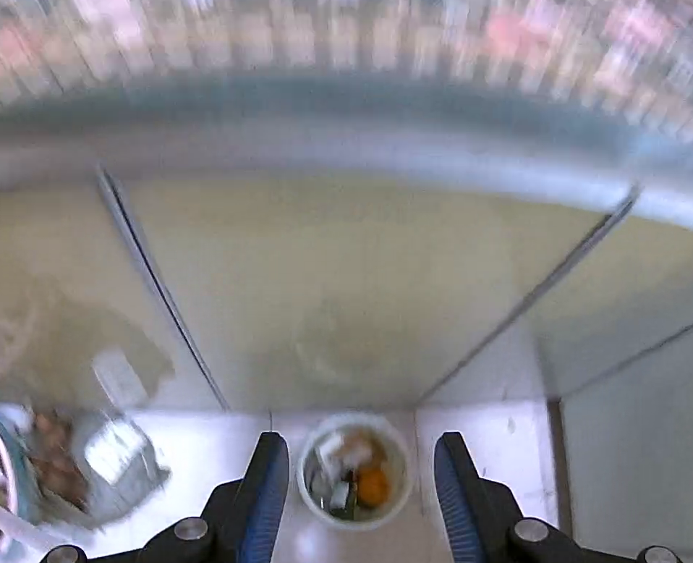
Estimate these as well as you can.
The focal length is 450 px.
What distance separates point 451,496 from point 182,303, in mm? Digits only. 343
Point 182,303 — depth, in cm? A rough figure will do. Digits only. 38
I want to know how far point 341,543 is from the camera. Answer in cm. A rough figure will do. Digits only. 76
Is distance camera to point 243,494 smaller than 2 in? No.
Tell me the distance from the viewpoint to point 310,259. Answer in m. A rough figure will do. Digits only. 0.33
